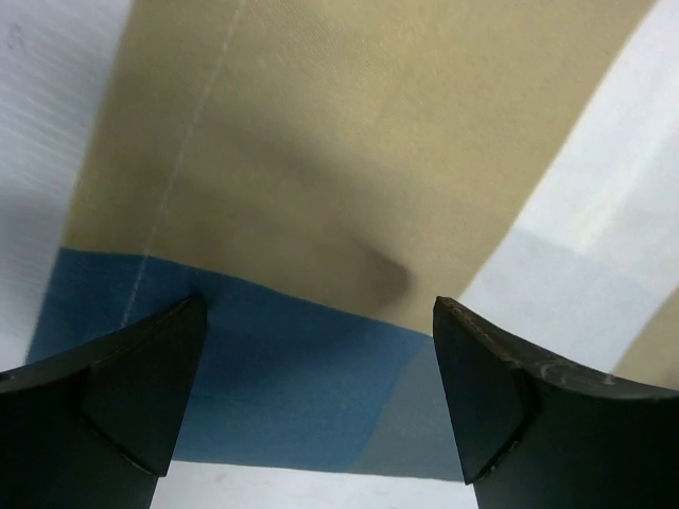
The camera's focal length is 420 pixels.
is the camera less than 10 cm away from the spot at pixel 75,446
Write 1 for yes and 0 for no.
1
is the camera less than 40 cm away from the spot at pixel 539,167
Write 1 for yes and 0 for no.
1
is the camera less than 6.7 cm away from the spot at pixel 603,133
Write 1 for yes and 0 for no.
0
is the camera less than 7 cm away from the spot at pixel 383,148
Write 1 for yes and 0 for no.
0
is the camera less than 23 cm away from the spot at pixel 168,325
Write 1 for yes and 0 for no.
1
